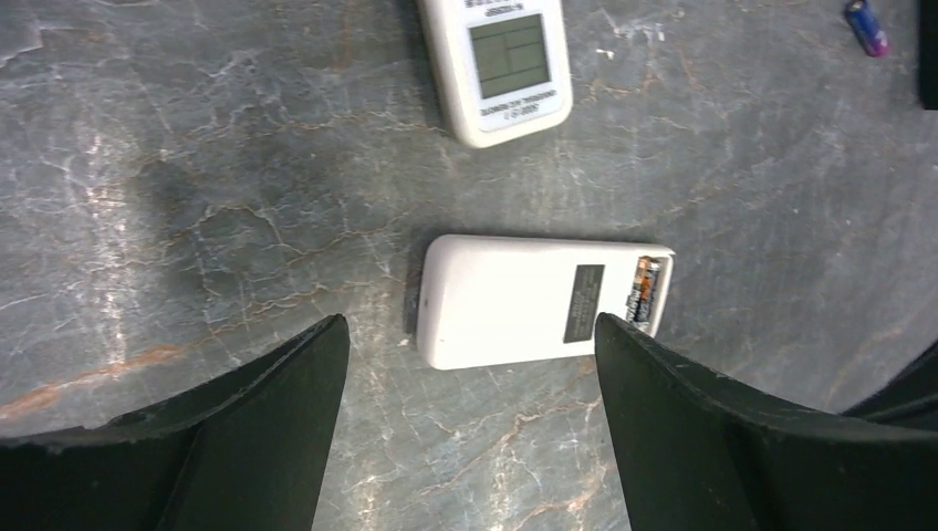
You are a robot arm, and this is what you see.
The purple-blue battery lies ahead of the gripper tips, along the gripper axis, by 20 centimetres.
The sideways correction needed to align the end effector with the purple-blue battery is 23 centimetres right.
